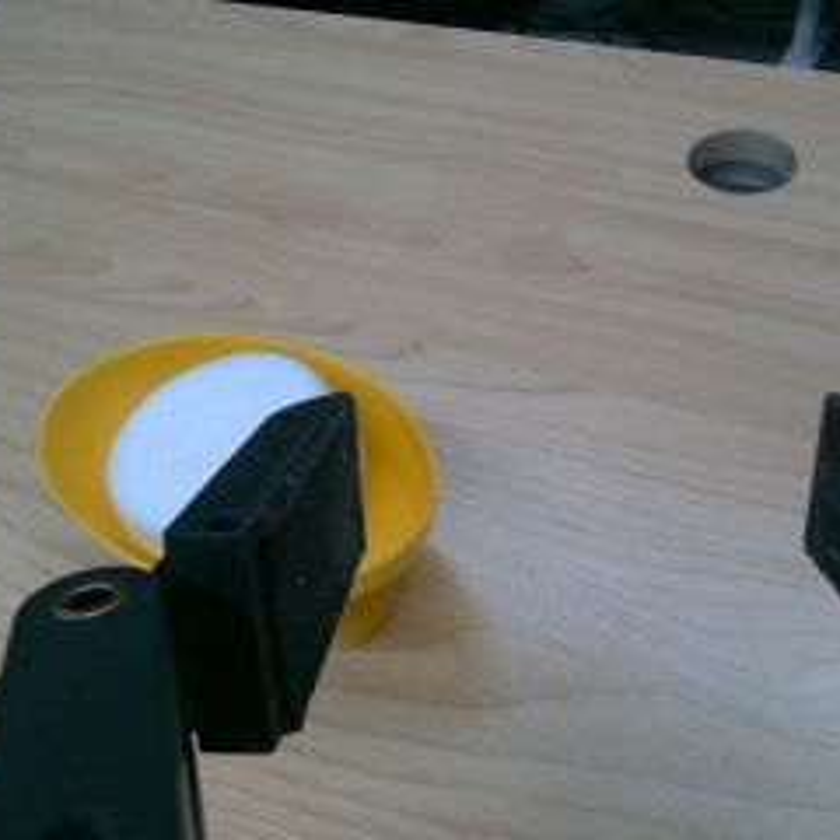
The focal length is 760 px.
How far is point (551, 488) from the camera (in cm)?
25.6
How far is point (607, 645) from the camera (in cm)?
22.2
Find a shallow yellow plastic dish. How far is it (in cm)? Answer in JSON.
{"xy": [106, 393], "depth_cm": 23.2}
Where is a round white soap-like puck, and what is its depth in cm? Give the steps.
Position in the image: (201, 411)
Edges: (119, 512), (277, 353)
Apparent size = sqrt((277 - 119)^2 + (512 - 353)^2) = 224 px
Actual size ≈ 5.9 cm
Depth = focal length * actual size / apparent size = 760 * 5.9 / 224 = 20.0 cm
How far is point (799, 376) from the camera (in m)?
0.275
